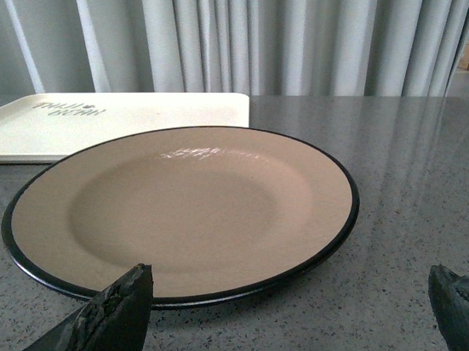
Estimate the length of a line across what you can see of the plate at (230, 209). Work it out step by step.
Actual size ≈ 20.6 cm
Edge pixels: (4, 239), (358, 195)
Apparent size = √((358 − 4)² + (239 − 195)²) = 357 px
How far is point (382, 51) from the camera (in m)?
0.636
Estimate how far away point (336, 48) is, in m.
0.639
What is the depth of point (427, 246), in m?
0.253
